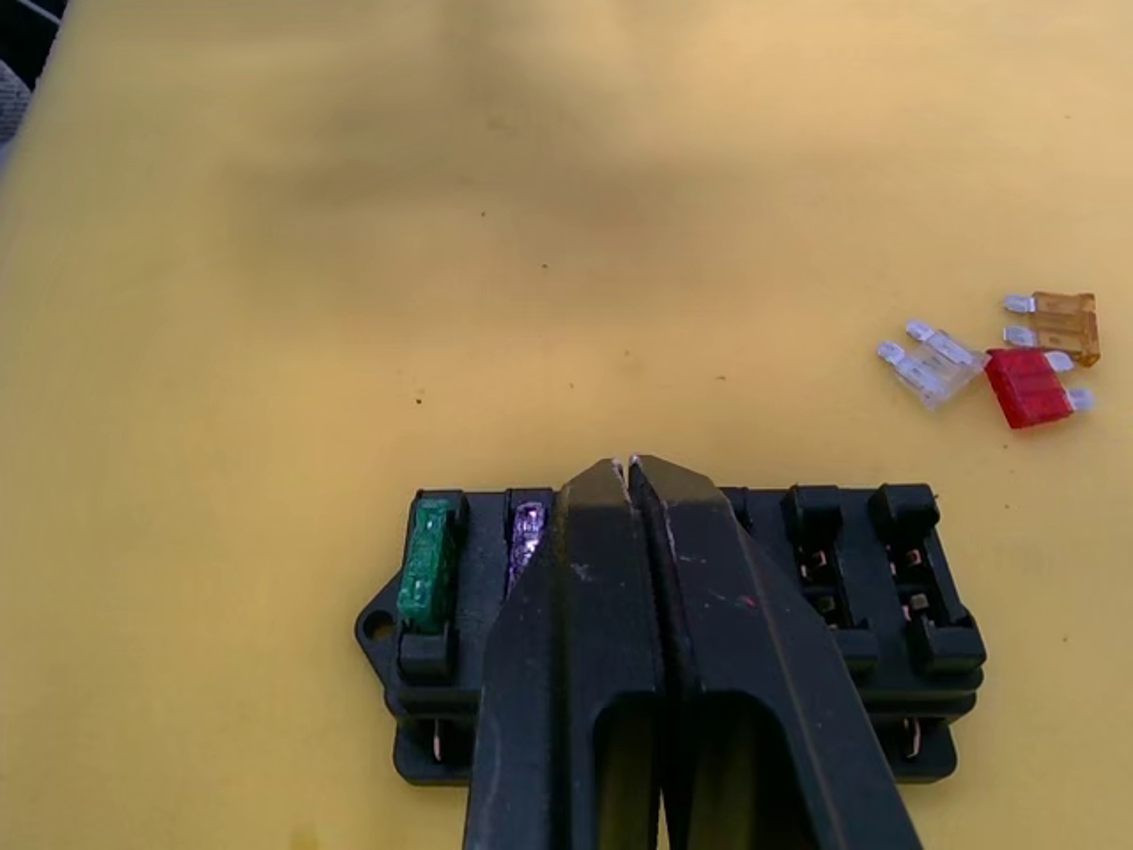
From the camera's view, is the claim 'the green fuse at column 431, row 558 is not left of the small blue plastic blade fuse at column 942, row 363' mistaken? Yes.
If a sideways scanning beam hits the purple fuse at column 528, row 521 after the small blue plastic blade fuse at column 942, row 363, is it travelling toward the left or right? Left.
